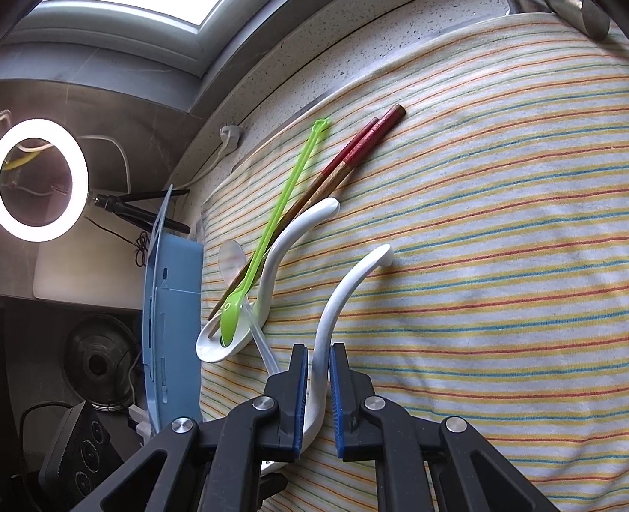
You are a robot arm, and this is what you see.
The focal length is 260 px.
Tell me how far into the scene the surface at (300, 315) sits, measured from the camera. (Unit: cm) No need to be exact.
15
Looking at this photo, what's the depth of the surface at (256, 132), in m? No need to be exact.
0.33
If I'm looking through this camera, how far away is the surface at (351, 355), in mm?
123
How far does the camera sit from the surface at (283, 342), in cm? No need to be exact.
16
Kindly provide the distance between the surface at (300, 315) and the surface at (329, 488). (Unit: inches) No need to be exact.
4
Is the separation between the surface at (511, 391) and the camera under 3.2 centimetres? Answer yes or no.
no
